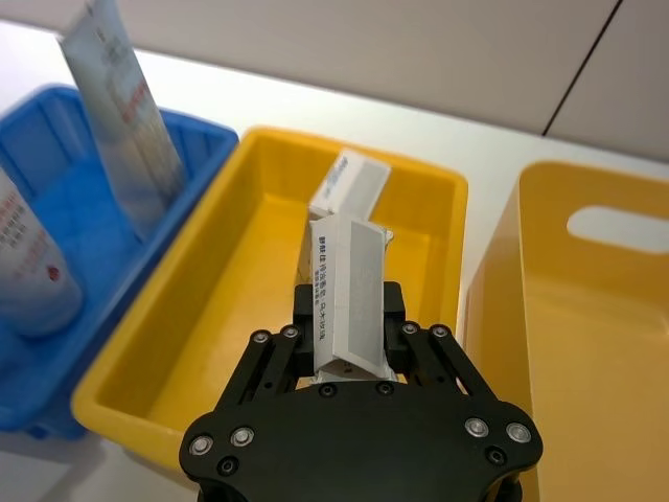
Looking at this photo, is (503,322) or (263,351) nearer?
(263,351)

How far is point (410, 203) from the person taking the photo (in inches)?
13.36

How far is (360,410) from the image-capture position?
4.51 inches

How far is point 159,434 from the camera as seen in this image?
0.614 feet

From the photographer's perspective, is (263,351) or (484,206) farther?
(484,206)

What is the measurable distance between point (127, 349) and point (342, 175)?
155mm

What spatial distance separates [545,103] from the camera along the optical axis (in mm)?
457

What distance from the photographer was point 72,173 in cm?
36.6

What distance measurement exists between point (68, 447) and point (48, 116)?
260mm

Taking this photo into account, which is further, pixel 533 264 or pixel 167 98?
pixel 167 98

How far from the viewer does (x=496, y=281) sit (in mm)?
248

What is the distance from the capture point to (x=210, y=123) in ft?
1.06

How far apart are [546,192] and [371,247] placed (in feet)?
0.60

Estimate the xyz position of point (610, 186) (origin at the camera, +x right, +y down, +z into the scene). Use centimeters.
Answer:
(18.4, -4.2, 27.3)

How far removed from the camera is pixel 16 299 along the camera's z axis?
0.785ft

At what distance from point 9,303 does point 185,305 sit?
0.322ft

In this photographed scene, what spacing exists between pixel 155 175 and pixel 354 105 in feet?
0.90

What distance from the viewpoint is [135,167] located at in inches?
10.31

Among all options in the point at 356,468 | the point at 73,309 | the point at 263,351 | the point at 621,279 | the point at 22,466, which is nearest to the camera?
the point at 356,468

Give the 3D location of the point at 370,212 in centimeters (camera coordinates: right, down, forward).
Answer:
(2.0, -2.2, 24.1)

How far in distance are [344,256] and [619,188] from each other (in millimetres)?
228

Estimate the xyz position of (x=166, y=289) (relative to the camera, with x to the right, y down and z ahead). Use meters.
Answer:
(-0.099, 0.023, 0.240)

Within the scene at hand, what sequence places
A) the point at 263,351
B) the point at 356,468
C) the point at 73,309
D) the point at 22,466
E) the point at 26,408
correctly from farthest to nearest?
the point at 73,309 → the point at 22,466 → the point at 26,408 → the point at 263,351 → the point at 356,468
